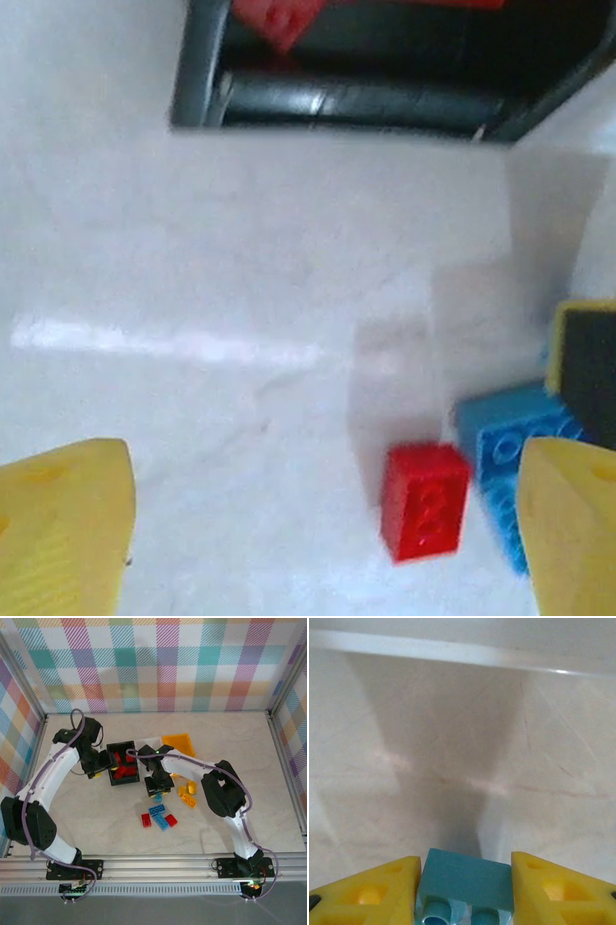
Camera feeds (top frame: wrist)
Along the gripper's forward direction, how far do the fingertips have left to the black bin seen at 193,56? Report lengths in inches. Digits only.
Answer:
4.1
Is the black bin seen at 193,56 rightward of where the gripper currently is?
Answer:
No
